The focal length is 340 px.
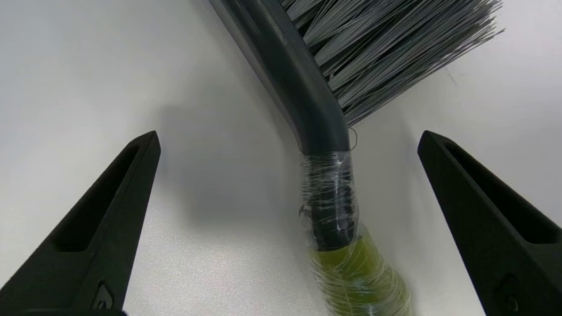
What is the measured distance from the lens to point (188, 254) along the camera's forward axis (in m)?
0.136

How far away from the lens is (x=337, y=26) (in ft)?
0.334

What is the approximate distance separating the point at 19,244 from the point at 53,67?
0.072 meters

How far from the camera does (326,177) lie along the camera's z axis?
0.109 meters

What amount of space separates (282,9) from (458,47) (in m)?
0.062

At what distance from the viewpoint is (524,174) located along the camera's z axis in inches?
5.56

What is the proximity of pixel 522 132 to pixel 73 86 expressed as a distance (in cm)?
18.0

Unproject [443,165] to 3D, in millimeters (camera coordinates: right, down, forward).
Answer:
(49, 2, 107)

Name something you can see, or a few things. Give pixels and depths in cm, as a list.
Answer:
- brush (326,174): 10.9 cm
- table (39,68): 13.2 cm

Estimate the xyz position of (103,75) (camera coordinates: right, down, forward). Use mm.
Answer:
(-71, -33, 133)

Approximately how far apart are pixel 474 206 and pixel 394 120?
0.182 ft

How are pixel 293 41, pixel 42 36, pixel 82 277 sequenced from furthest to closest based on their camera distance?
pixel 42 36 → pixel 293 41 → pixel 82 277

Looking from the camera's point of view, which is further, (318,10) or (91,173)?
(91,173)

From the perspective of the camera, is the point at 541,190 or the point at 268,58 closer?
the point at 268,58

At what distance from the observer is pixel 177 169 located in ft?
0.444

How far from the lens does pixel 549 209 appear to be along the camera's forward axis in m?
0.142

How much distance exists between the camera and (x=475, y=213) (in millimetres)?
90

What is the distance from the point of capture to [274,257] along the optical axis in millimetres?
138
